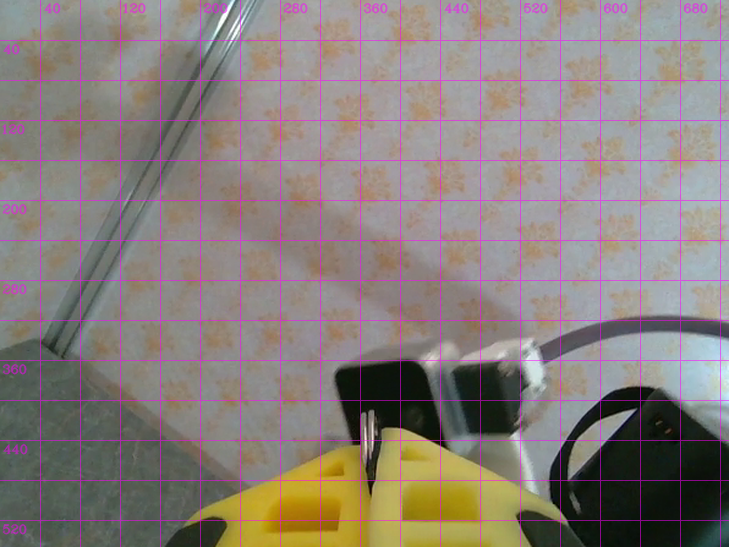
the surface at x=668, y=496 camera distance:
17.9 cm.
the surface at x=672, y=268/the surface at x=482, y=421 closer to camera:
The surface at x=482, y=421.
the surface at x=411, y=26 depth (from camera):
59.1 cm.
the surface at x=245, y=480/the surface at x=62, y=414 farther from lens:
The surface at x=245, y=480.
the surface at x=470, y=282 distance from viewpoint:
62.9 cm.
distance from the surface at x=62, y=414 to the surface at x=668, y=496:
68.3 cm.
